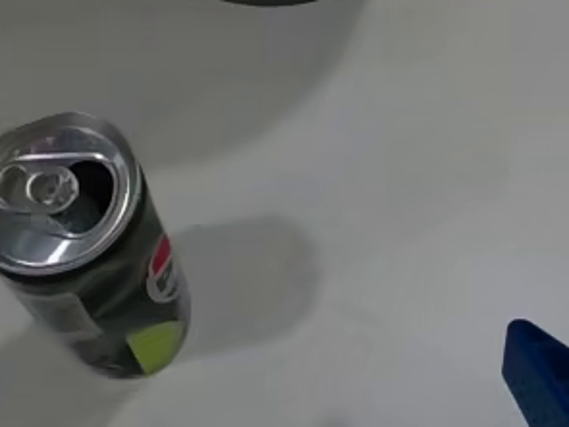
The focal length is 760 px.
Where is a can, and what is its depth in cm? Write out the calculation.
Position in the image: (72, 223)
Opposite edges: (11, 287), (156, 214)
Size in pixels = √((156 − 11)² + (287 − 214)²) = 162 px
Actual size ≈ 4.6 cm
Distance from the camera = focal length × actual size ÷ size in pixels = 760 × 4.6 ÷ 162 = 21.6 cm
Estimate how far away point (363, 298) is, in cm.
29.3
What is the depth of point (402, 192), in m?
0.315
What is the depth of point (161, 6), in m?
0.384
